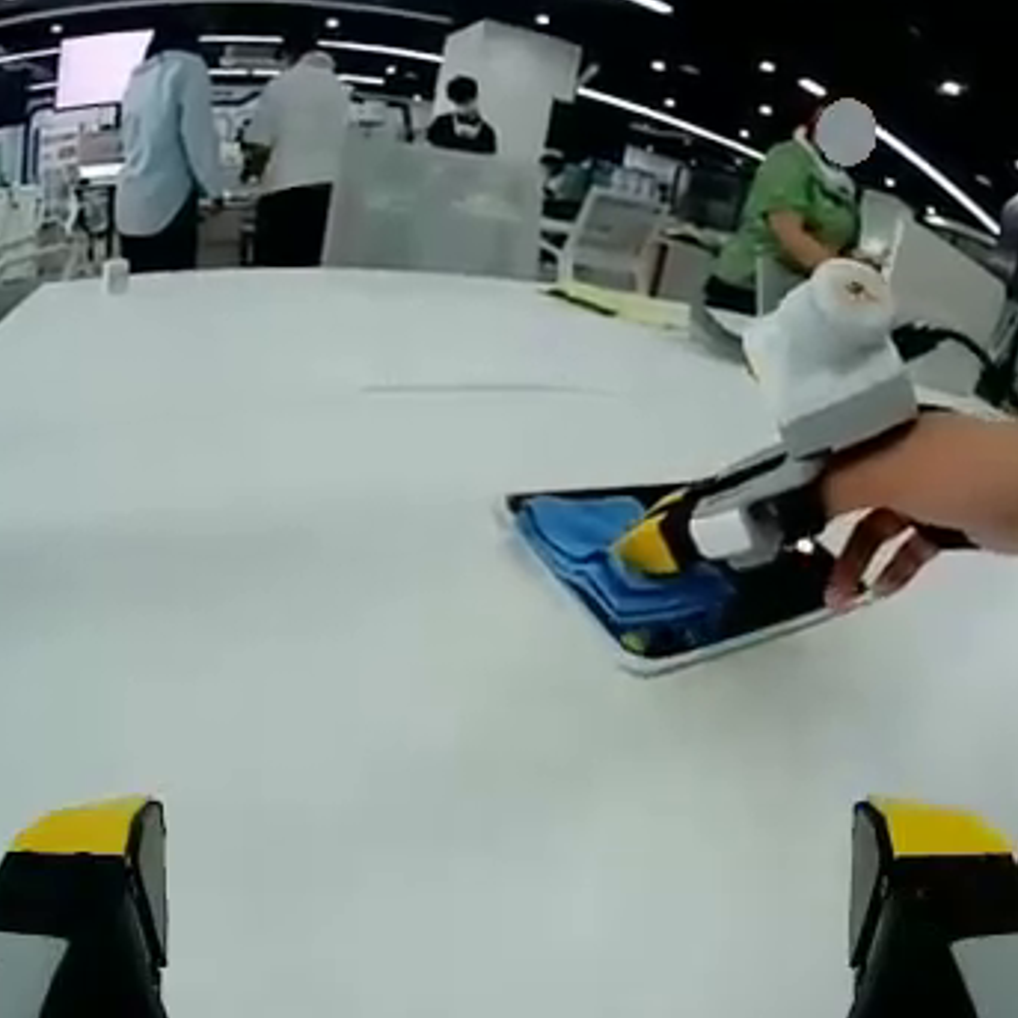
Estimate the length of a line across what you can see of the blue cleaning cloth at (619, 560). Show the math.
Physical span ≈ 13.1 cm
Edge pixels: (546, 497), (711, 638)
Span in pixels = √((711 - 546)² + (638 - 497)²) = 217 px
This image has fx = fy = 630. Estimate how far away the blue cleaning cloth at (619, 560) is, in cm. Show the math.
Distance from the camera = focal length · physical span / span in pixels = 630 · 13.1 / 217 = 38.0 cm
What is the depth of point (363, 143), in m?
1.072
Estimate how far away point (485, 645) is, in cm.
30.7
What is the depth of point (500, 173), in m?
1.202
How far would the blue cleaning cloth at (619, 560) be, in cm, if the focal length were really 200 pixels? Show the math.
Distance from the camera = focal length · physical span / span in pixels = 200 · 13.1 / 217 = 12.1 cm
